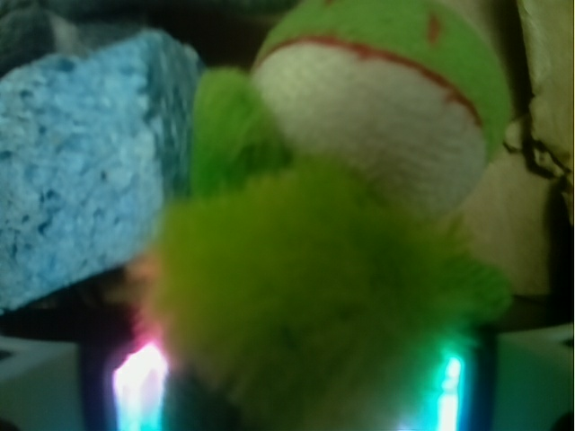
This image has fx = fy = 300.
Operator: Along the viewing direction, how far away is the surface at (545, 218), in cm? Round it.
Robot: That's 6 cm.
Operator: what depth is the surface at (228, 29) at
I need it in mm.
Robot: Close to 63 mm.
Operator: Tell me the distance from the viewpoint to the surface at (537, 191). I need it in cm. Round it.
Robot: Looks like 6 cm.
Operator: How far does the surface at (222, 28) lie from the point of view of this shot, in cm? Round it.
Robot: Its depth is about 6 cm.
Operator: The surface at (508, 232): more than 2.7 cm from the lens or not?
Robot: yes
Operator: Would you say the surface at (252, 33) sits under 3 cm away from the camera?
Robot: no
